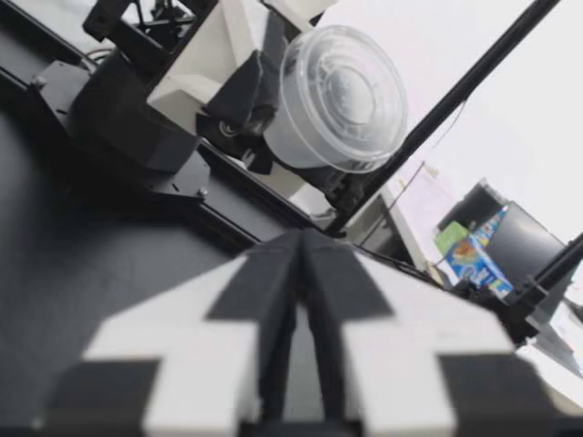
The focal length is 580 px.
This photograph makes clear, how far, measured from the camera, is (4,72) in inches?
21.14

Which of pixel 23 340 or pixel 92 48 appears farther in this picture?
pixel 92 48

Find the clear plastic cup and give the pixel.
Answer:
[342,96]

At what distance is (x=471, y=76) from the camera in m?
0.760

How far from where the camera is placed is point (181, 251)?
0.546 metres

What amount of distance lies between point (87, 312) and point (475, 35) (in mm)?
1192

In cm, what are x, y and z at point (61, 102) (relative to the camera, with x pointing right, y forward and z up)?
(-23.2, 54.4, 10.6)

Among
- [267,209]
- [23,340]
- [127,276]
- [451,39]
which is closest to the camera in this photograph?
[23,340]

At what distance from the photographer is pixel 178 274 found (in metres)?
0.513

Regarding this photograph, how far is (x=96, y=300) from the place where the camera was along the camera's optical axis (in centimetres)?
41.5

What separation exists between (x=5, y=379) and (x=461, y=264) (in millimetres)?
1042

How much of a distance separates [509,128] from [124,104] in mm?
1426

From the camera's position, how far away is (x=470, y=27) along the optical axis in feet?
4.395

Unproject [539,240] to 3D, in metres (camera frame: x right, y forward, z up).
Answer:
(0.596, 1.507, -0.066)

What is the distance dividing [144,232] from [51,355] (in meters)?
0.187

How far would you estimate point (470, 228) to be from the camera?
1.424m

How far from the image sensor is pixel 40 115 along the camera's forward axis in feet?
1.742

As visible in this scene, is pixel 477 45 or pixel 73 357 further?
pixel 477 45
